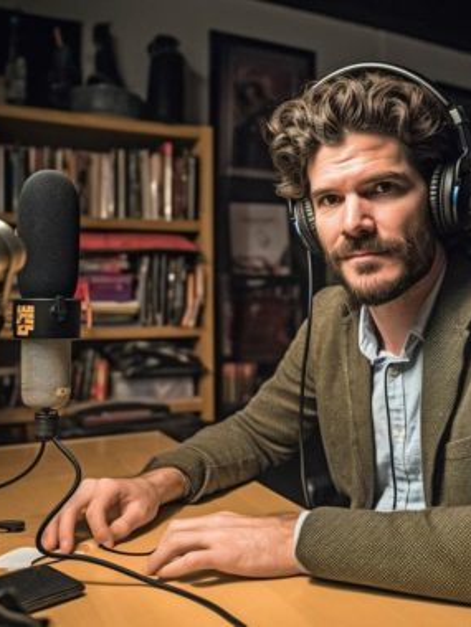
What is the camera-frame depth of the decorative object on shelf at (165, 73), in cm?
238.5
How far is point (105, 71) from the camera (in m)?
2.236
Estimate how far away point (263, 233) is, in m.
2.770
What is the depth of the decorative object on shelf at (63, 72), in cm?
225.2
